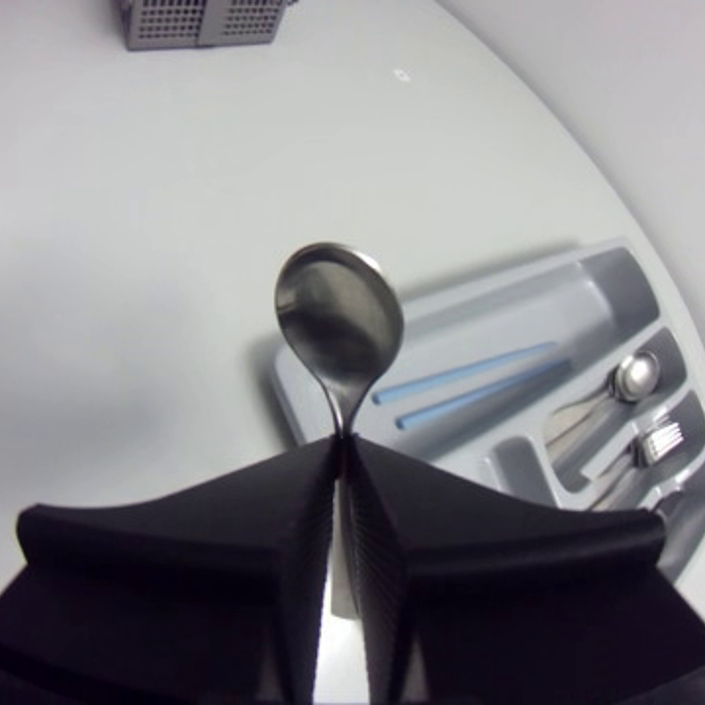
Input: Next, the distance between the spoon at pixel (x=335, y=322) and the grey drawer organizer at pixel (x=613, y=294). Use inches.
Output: Around 15.3 in.
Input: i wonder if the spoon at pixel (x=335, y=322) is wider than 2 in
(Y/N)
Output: N.
